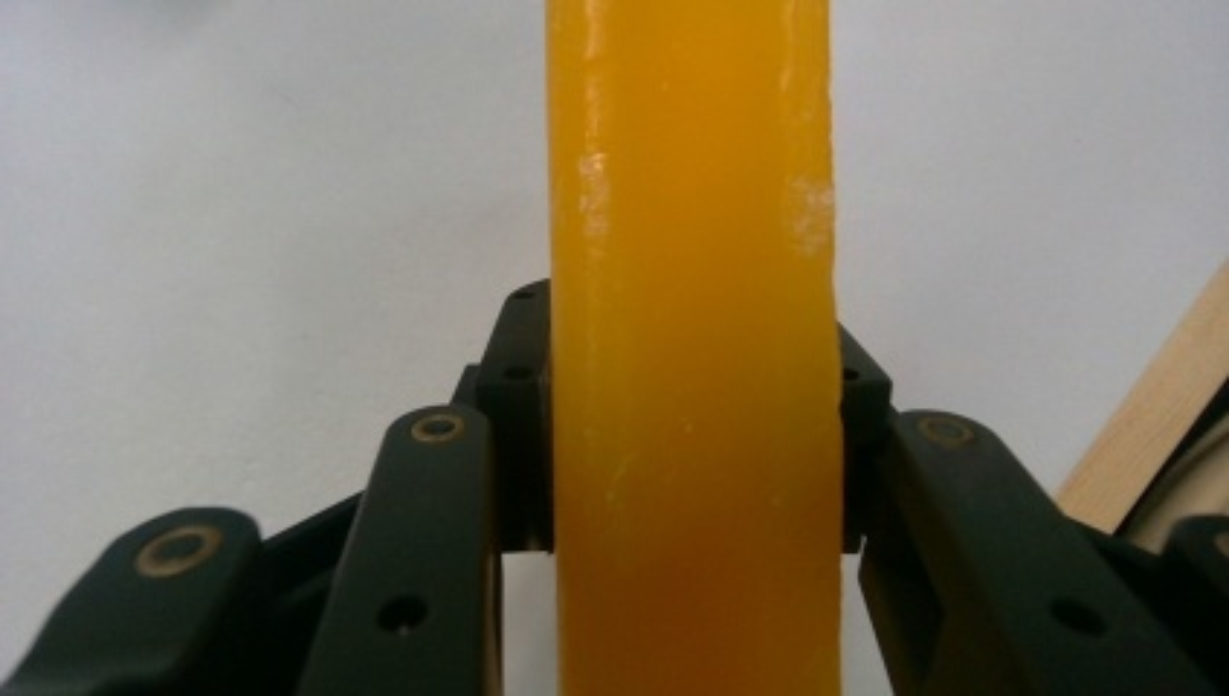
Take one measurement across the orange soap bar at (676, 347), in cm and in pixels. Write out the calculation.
True size ~ 3.4 cm
Opposite edges: (551, 349), (835, 346)
Apparent size = sqrt((835 - 551)**2 + (349 - 346)**2) = 284 px
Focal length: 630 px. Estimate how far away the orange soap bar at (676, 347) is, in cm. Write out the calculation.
Depth = focal length * true size / apparent size = 630 * 3.4 / 284 = 7.5 cm
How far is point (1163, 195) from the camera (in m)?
0.162
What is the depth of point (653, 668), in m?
0.074
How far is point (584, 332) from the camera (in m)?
0.074
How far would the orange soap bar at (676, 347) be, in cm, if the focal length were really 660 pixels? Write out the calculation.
Depth = focal length * true size / apparent size = 660 * 3.4 / 284 = 7.9 cm
